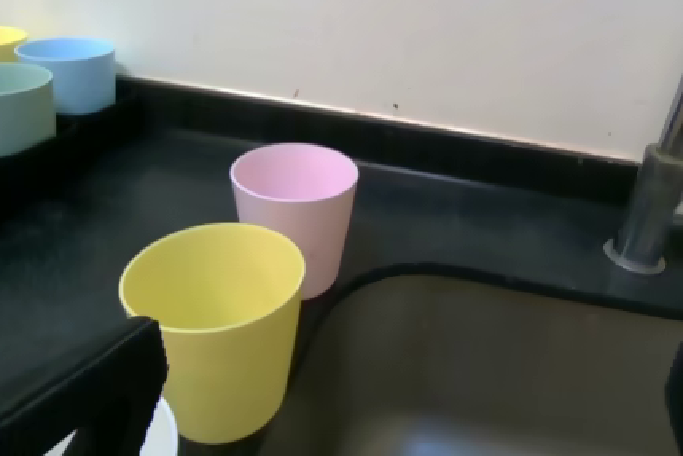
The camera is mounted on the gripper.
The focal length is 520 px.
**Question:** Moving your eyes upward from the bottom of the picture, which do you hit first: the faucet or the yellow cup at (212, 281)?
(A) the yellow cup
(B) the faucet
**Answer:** (A)

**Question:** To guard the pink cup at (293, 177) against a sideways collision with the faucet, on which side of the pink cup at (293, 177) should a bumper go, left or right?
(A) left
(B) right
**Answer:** (B)

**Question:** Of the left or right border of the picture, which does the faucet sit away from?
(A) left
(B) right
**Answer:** (A)

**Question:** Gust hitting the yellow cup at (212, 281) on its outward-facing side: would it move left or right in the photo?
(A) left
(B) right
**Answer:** (B)

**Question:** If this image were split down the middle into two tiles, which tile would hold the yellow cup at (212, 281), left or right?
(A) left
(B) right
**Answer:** (A)

